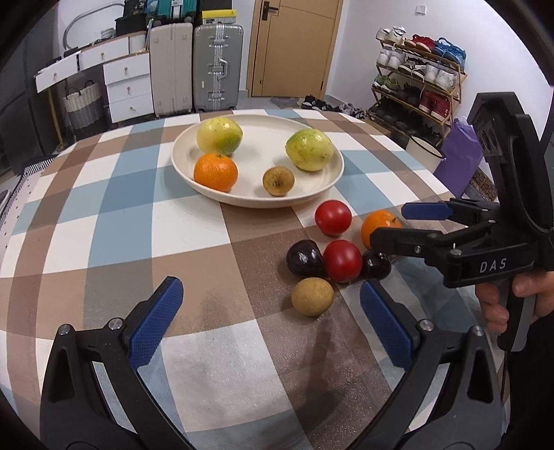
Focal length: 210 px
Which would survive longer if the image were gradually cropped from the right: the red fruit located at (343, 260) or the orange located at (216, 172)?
the orange
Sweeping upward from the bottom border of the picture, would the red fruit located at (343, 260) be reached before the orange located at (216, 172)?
yes
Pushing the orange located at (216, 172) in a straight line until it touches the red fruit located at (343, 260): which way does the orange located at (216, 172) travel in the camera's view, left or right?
right
